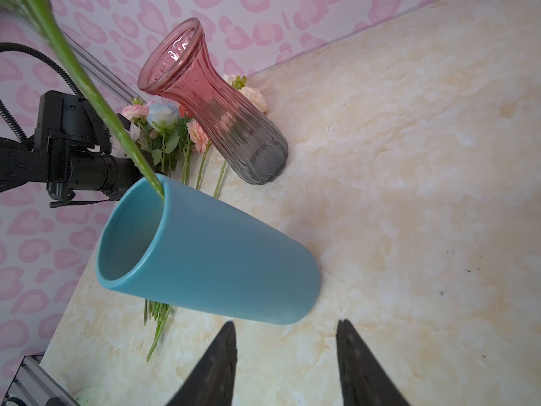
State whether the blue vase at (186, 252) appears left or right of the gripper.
Left.

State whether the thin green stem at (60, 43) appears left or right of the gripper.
Left.

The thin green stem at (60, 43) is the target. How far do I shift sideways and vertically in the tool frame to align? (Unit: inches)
3.4 inches left, 3.9 inches up.

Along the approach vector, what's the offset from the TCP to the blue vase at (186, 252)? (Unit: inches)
About 1.9 inches.

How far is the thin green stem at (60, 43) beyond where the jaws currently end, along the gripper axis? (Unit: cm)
About 4.4 centimetres.

